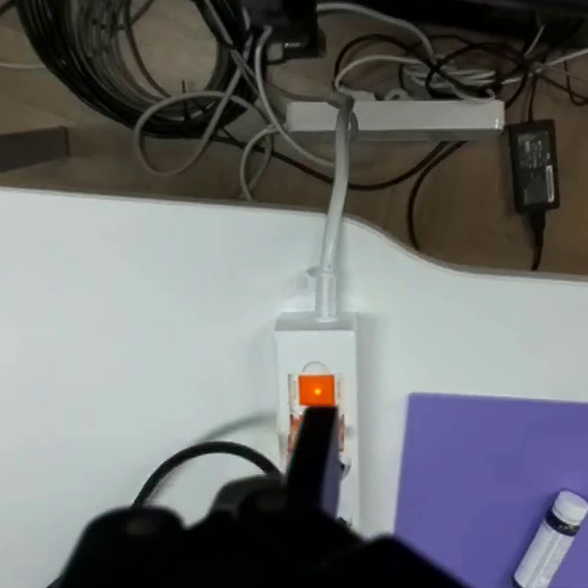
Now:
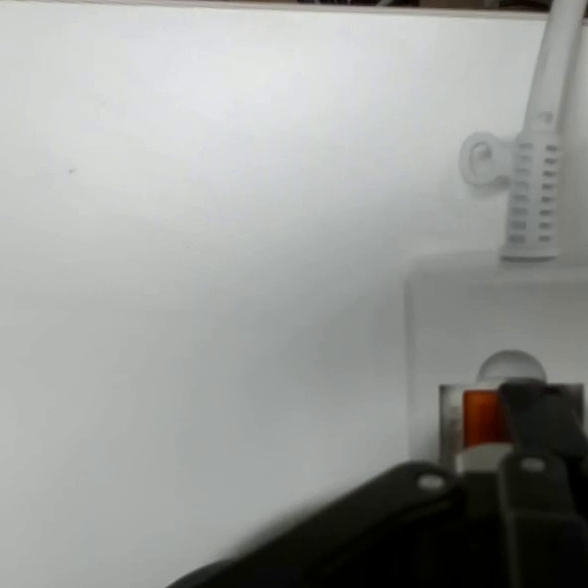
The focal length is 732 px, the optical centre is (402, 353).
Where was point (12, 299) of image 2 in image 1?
[85, 332]
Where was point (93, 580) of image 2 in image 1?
[123, 463]
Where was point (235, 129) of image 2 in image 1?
[192, 259]
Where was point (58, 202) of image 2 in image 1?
[108, 289]
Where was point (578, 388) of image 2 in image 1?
[340, 375]
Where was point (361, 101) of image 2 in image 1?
[250, 249]
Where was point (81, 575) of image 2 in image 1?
[117, 460]
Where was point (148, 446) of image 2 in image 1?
[151, 399]
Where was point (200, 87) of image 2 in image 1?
[176, 242]
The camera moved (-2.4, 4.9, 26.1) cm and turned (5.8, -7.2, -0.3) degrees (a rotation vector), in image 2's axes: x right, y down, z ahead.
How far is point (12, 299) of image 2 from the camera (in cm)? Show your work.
In image 1: (85, 332)
Lens distortion: small
Without the rotation = (85, 332) rotated by (-5.8, 7.2, 0.3) degrees = (189, 404)
Shift in x = 189 - 12 = 177 px
Pixels from centre = 189 - 402 = -213 px
Depth = (focal length * move right - pixels from centre * move ahead) / shift = (732 * (-2.4) - (-213) * 26.1) / 177 = (-1756.8 - (-5559.3)) / 177 = 3802.5 / 177 = 21.5 cm
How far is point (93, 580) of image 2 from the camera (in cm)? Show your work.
In image 1: (123, 463)
Lens distortion: small
Without the rotation = (123, 463) rotated by (-5.8, 7.2, 0.3) degrees = (219, 533)
Shift in x = 219 - 93 = 126 px
Pixels from centre = 219 - 402 = -183 px
Depth = (focal length * move right - pixels from centre * move ahead) / shift = (732 * (-2.4) - (-183) * 26.1) / 126 = (-1756.8 - (-4776.3)) / 126 = 3019.5 / 126 = 24.0 cm
